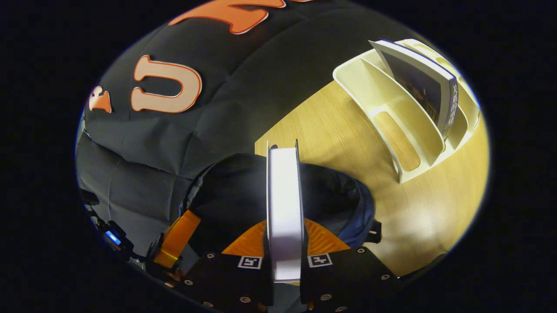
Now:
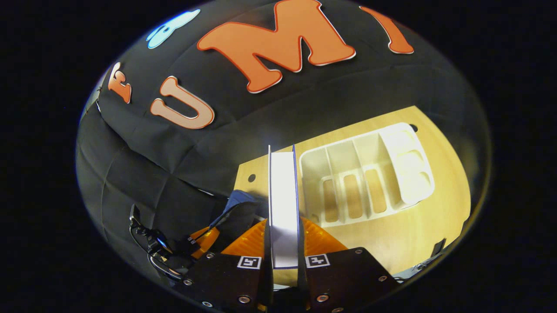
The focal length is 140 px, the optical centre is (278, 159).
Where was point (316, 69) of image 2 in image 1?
[300, 4]
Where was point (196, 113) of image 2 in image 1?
[179, 85]
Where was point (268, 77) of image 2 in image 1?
[252, 16]
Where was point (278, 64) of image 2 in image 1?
[259, 5]
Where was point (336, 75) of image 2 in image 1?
[324, 6]
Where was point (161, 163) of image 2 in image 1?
[162, 166]
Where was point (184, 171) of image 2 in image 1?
[191, 168]
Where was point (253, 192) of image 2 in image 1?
hidden
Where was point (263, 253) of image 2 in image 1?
on the gripper
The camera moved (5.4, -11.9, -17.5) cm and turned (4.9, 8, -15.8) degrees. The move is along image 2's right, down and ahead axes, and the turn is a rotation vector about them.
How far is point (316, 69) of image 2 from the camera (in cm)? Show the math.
In image 1: (300, 4)
Lens distortion: too large to triangulate
Depth ≈ 31.8 cm
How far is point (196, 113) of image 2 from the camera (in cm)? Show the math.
In image 1: (179, 85)
Lens distortion: too large to triangulate
Depth ≈ 46.3 cm
